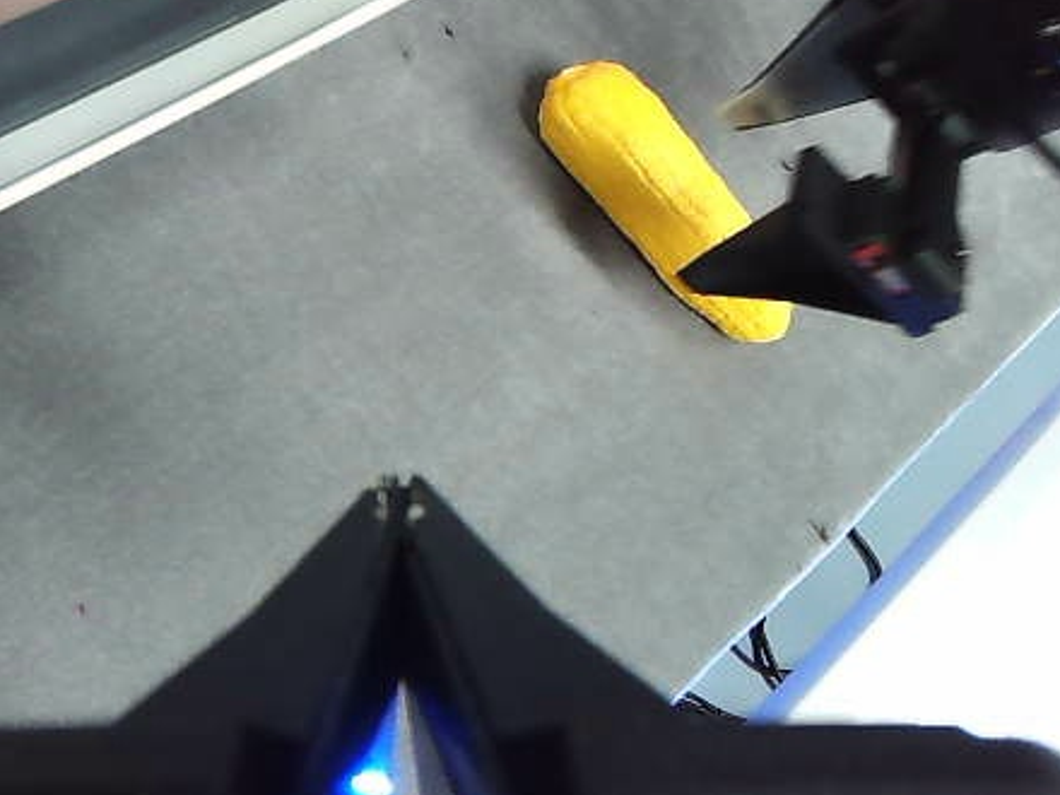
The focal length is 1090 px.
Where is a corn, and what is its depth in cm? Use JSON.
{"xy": [658, 196], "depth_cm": 42.2}
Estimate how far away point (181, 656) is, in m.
0.340
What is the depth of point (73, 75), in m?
0.303
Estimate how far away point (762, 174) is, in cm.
48.7
